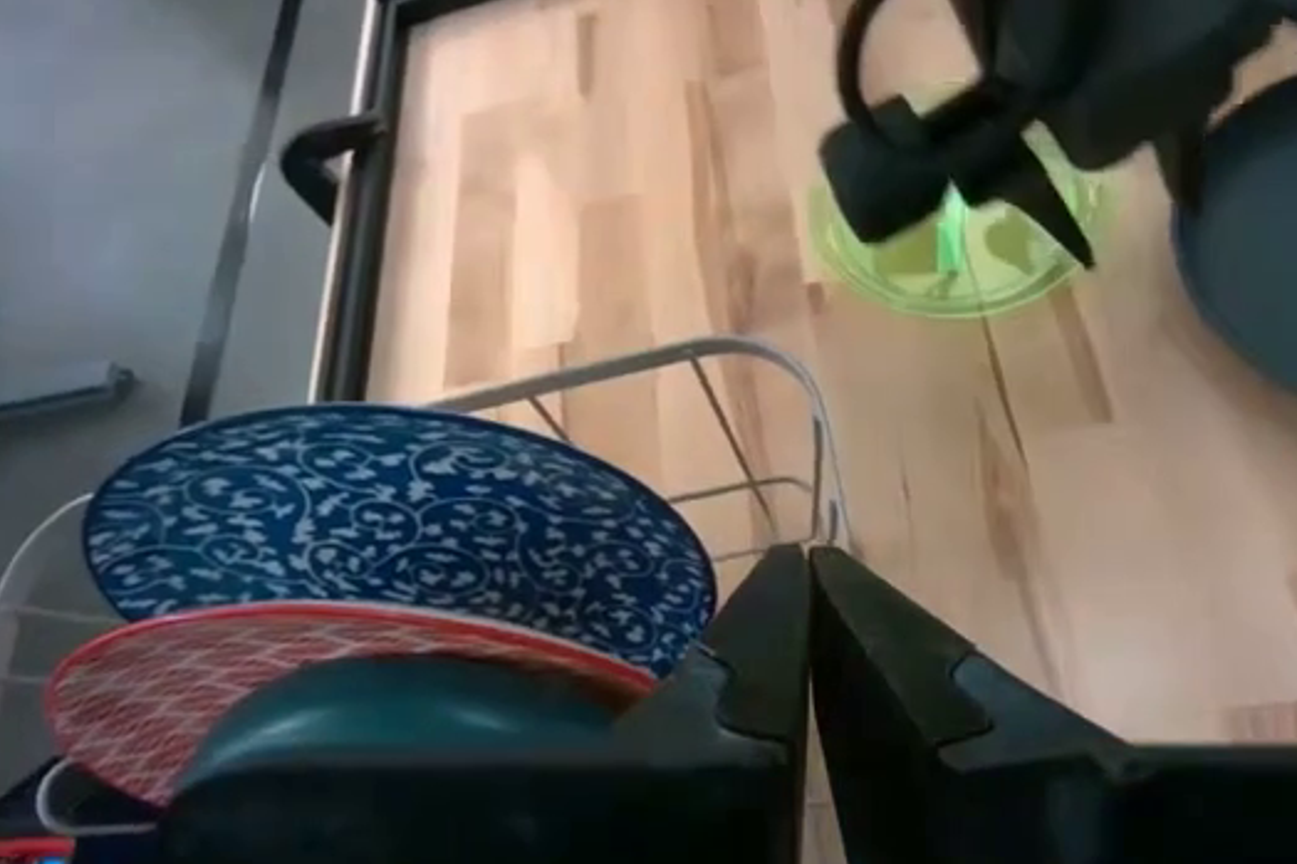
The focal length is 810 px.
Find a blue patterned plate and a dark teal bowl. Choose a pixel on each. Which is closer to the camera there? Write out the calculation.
Blue patterned plate: at (335, 503), depth ≈ 24.1 cm
Dark teal bowl: at (434, 701), depth ≈ 20.1 cm
Depths: 20.1 < 24.1
Closer: dark teal bowl
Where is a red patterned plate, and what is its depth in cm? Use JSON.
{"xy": [142, 689], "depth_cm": 22.1}
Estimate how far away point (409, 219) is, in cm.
53.0
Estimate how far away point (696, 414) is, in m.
0.420
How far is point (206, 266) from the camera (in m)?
1.832
